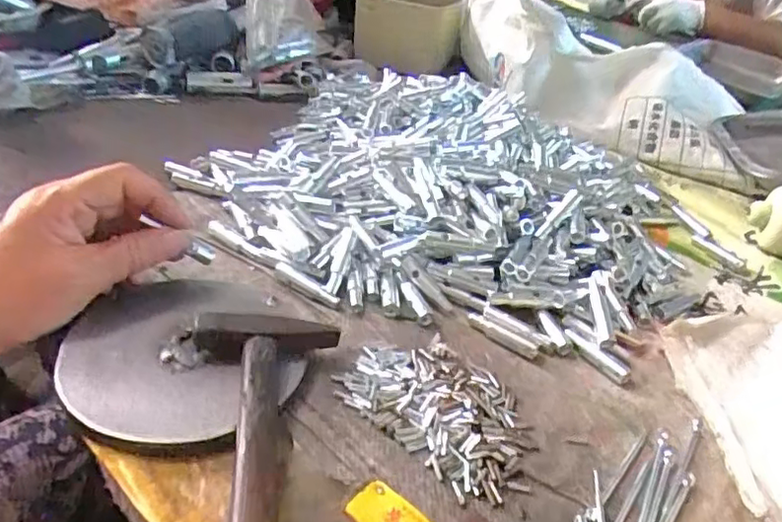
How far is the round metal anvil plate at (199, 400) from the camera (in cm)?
34.0
